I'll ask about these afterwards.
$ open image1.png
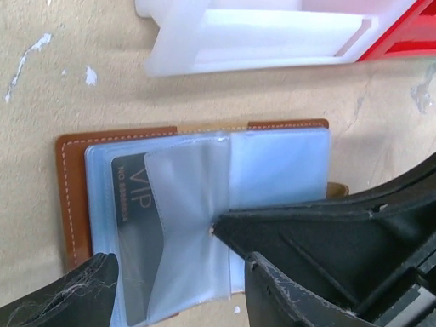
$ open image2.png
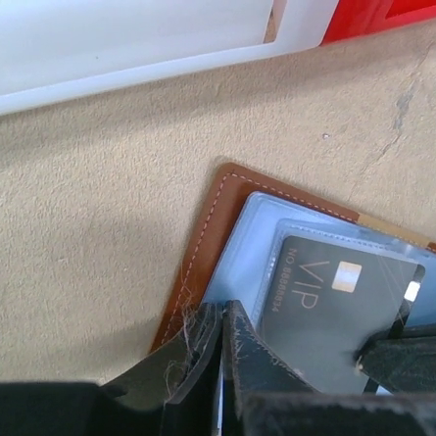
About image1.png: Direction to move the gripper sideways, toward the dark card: left.
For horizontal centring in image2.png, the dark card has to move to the left.
